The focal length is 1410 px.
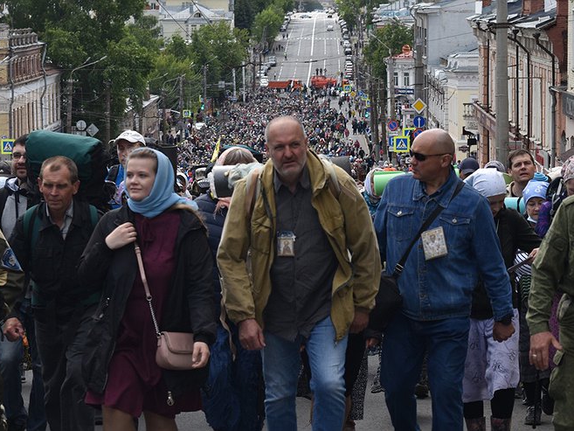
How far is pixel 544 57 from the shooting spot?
4164 centimetres

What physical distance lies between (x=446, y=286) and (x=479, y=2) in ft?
214

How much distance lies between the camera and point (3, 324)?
25.5ft

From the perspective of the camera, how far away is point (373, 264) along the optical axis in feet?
22.6

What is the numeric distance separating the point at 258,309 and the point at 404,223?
996 millimetres

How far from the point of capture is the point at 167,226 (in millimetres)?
6847

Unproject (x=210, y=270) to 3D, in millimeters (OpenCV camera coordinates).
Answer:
(-372, 266, 6848)

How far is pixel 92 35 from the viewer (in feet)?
247

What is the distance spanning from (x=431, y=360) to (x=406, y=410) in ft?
1.07

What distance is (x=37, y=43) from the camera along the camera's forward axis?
8004cm

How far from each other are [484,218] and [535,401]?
8.04 feet

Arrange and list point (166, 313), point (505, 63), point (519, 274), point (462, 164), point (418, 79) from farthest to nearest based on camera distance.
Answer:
point (418, 79), point (505, 63), point (462, 164), point (519, 274), point (166, 313)

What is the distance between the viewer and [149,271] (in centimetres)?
677

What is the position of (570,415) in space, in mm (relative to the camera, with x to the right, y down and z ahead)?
(1296, 916, 6459)

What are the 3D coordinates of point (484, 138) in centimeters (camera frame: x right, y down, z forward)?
(772, -301, 5520)

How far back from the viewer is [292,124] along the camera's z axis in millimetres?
6727

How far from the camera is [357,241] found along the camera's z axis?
683cm

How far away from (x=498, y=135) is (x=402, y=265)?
59.1ft

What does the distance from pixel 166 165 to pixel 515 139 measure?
124 feet

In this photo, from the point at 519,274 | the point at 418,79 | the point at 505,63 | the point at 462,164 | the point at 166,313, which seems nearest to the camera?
the point at 166,313

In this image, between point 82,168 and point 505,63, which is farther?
point 505,63

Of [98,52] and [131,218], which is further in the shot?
[98,52]

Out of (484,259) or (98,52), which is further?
(98,52)
